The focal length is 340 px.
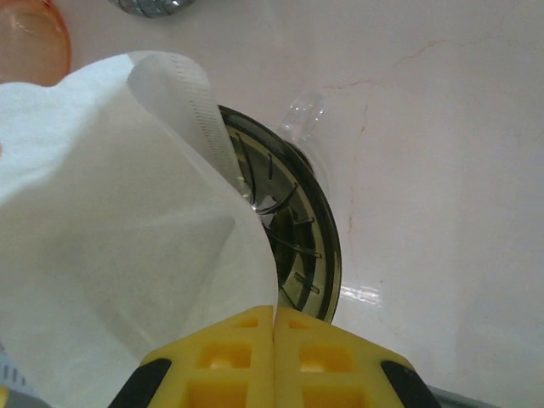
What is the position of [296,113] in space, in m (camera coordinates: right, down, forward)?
(0.020, -0.072, 0.265)

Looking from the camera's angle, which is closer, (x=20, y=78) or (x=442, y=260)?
(x=442, y=260)

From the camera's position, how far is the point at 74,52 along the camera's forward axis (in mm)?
285

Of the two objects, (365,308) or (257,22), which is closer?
(257,22)

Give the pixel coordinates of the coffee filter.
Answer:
(110,238)

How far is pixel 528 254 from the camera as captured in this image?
0.835ft

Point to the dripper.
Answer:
(296, 223)

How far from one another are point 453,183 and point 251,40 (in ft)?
0.63

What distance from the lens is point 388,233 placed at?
0.27m

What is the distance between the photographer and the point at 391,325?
28.1 cm

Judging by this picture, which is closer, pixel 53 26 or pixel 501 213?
pixel 501 213

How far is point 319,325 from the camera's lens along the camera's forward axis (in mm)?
78

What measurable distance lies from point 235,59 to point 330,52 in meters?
0.07

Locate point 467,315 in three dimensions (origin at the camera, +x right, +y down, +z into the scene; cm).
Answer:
(16.1, 9.1, 26.9)

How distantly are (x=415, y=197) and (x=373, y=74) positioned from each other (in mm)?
100

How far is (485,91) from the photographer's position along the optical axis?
24.1 cm

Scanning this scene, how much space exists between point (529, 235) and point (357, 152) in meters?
0.14

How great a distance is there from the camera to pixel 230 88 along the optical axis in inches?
10.63

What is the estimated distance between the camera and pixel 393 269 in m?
0.27
